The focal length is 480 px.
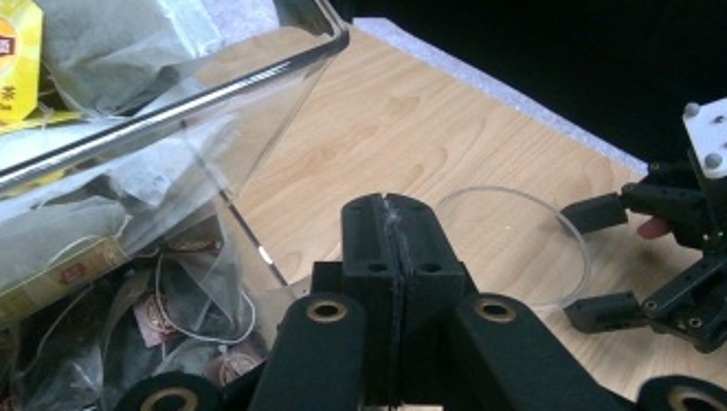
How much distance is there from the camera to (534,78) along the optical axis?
50.74 inches

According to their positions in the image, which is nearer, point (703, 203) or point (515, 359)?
point (515, 359)

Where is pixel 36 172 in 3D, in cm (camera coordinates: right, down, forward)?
(-5.2, -0.5, 7.2)

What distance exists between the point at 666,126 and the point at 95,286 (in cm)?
123.0

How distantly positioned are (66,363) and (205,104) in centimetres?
12.5

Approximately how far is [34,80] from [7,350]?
9.0 cm

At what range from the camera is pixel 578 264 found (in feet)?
1.091

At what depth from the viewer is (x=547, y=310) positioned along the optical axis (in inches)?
11.81

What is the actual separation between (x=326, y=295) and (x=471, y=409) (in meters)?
0.028

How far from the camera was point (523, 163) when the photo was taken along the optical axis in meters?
0.405

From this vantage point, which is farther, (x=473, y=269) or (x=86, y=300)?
(x=473, y=269)

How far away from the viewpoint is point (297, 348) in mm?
64

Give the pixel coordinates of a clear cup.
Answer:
(515, 245)

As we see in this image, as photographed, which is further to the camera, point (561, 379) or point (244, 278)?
point (244, 278)

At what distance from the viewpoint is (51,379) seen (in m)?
0.153

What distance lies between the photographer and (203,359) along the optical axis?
17.8 cm

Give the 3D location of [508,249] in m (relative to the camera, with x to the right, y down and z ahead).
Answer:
(0.100, 0.031, 0.334)

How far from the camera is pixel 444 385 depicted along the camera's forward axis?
3.25 inches
